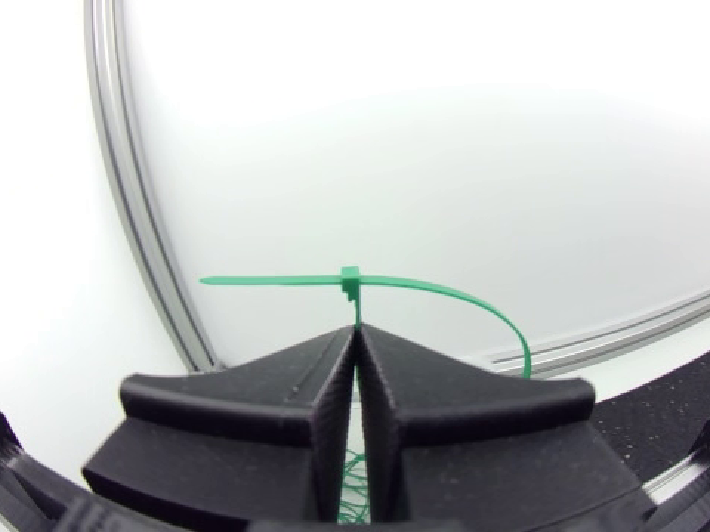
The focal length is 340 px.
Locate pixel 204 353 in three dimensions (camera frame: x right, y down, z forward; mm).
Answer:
(-225, 136, 459)

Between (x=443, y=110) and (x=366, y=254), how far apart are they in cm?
18.9

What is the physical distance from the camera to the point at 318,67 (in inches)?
11.91

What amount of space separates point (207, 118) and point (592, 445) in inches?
16.09

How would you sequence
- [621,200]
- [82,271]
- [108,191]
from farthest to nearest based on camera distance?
[621,200] > [108,191] > [82,271]

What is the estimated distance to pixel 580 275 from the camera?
399mm

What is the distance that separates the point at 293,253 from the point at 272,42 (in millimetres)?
249

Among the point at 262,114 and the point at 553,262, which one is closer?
the point at 262,114

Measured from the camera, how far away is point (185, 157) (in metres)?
0.354

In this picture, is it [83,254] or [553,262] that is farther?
[553,262]

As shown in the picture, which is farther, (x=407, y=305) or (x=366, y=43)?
(x=407, y=305)

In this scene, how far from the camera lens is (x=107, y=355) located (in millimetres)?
304

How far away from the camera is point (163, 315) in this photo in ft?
1.326

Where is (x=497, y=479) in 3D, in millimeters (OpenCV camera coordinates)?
(18, 28, 34)

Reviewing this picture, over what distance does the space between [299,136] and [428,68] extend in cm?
15.6

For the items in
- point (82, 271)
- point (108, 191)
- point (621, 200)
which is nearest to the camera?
point (82, 271)

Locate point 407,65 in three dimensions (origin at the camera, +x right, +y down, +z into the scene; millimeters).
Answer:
(54, -204, 297)

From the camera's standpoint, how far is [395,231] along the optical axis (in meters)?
0.385

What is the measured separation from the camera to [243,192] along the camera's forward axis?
0.372 m

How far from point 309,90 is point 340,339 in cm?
30.7

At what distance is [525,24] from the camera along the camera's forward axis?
0.850ft

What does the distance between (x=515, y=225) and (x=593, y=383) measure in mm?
282

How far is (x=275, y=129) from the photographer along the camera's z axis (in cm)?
33.6
